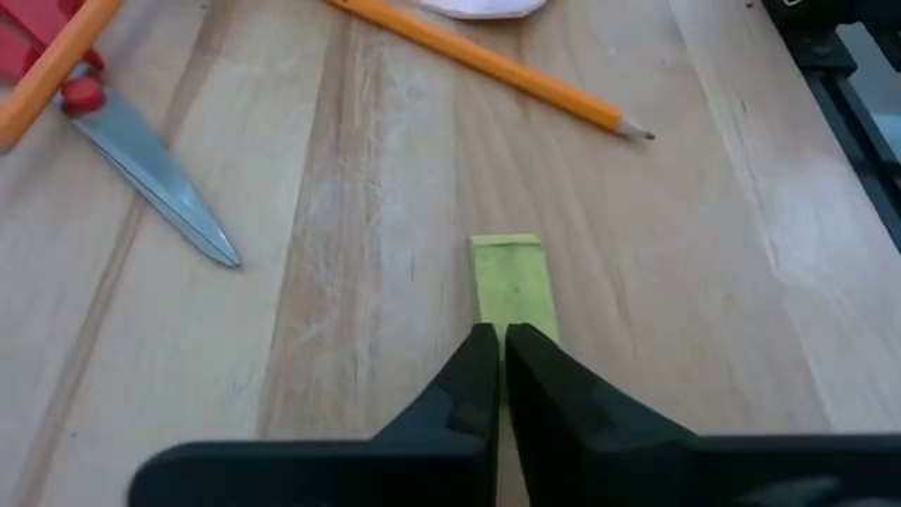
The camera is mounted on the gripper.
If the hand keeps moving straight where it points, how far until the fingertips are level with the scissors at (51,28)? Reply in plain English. Approximately 2.3 inches.
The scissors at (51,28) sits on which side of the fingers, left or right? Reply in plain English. Pretty sure it's left.
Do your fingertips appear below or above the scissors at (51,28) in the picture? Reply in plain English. The fingertips appear below the scissors at (51,28) in the picture.
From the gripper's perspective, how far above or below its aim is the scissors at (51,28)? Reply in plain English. You need 2.9 inches up.
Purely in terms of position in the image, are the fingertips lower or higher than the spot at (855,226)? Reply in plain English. In the image, the fingertips appear lower than the spot at (855,226).
